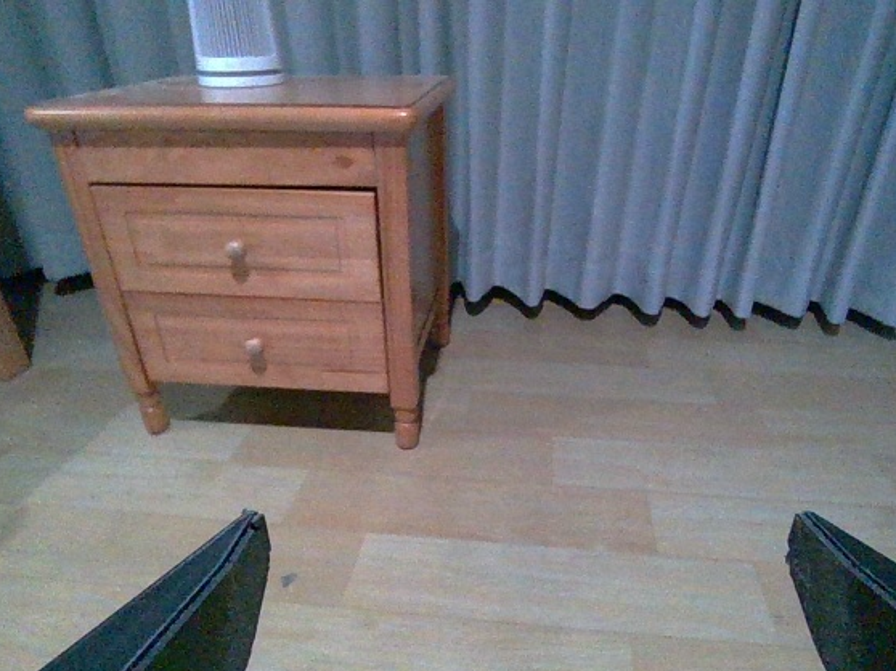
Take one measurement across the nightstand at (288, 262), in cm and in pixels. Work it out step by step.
Actual size ≈ 56.1 cm
Edges: (90, 262), (447, 262)
Size in pixels = 447 - 90 = 357 px
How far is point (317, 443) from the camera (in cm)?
101.2
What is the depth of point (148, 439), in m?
1.021
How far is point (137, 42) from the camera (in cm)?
110.0
